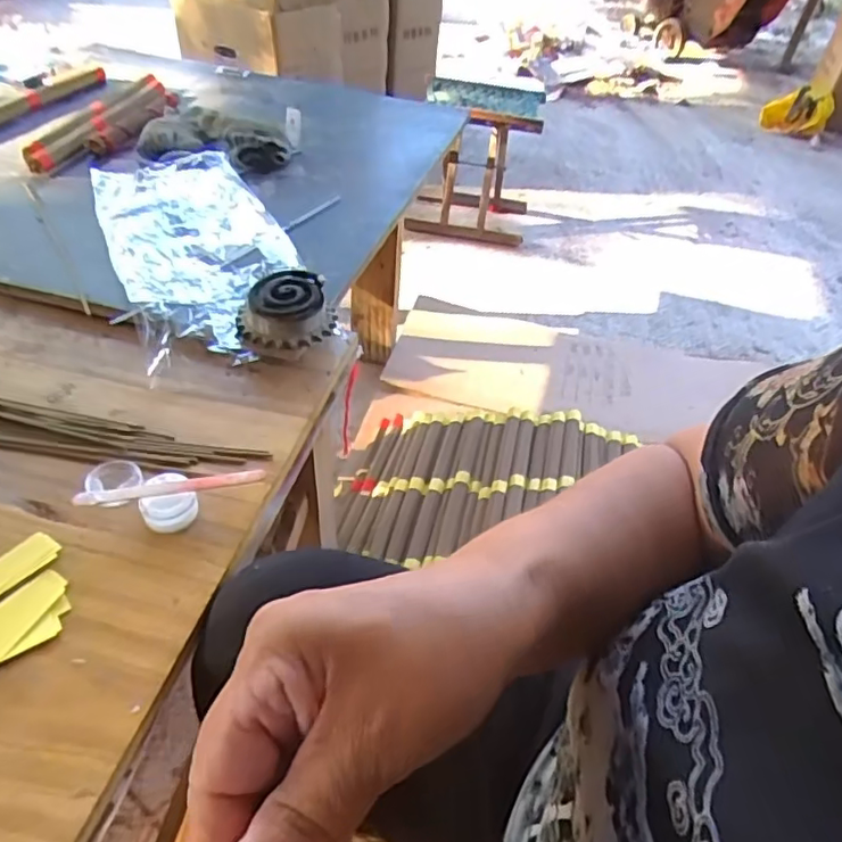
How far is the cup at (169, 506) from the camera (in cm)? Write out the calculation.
Edges: (168, 472), (168, 534)
Actual size ≈ 4.3 cm
Size in the image = 534 − 472 = 62 px
Focal length ≈ 660 px
Depth = focal length × actual size / size in the image = 660 × 4.3 / 62 = 45.8 cm
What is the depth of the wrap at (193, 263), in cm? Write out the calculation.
Edges: (171, 157), (237, 365)
Actual size ≈ 22.6 cm
Size in the image = √((237 − 171)² + (365 − 157)²) = 218 px
Depth = focal length × actual size / size in the image = 660 × 22.6 / 218 = 68.4 cm
